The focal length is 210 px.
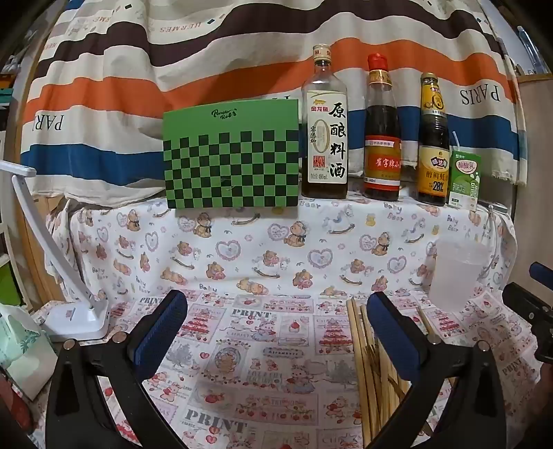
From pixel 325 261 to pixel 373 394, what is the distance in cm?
19.9

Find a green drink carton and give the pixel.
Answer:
(465, 179)

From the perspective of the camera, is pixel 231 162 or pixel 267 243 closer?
pixel 231 162

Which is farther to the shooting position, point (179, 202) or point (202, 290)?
point (202, 290)

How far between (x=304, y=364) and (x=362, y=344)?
0.244 feet

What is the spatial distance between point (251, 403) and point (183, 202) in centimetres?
24.6

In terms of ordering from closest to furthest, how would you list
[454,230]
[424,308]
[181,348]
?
[181,348], [424,308], [454,230]

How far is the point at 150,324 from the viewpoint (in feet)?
0.23

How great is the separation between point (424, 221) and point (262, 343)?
29.7cm

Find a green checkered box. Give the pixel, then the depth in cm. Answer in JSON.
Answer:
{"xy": [232, 155], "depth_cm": 23.8}

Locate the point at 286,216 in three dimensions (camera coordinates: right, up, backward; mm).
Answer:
(14, 20, -284)

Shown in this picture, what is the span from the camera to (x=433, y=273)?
0.908 ft

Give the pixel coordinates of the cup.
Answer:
(458, 276)

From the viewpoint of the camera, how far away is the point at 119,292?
1.122ft

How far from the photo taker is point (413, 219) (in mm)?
279

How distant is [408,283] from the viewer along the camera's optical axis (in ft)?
1.03

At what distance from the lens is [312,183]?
303 millimetres

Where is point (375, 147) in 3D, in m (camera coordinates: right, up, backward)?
(0.155, 0.128, -0.284)

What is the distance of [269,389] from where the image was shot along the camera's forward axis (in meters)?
0.16

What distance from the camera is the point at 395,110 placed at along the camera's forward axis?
0.27 metres

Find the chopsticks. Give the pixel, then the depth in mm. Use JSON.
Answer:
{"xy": [366, 366], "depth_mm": 175}
